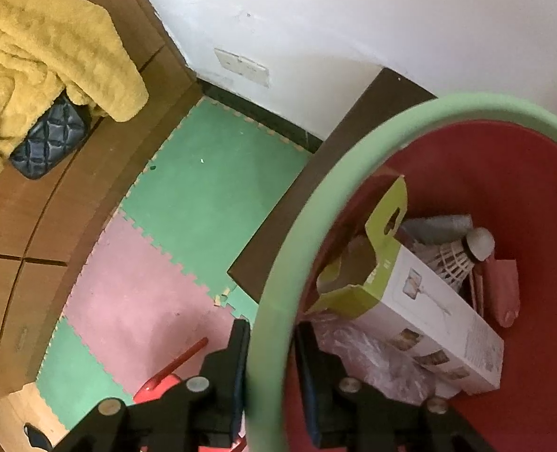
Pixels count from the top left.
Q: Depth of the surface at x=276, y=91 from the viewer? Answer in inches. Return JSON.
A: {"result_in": 26.9}
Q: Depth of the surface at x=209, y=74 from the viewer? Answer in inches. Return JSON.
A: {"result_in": 31.9}
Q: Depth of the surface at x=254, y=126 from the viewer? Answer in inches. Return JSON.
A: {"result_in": 37.0}
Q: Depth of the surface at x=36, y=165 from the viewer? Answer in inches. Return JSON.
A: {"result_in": 18.5}
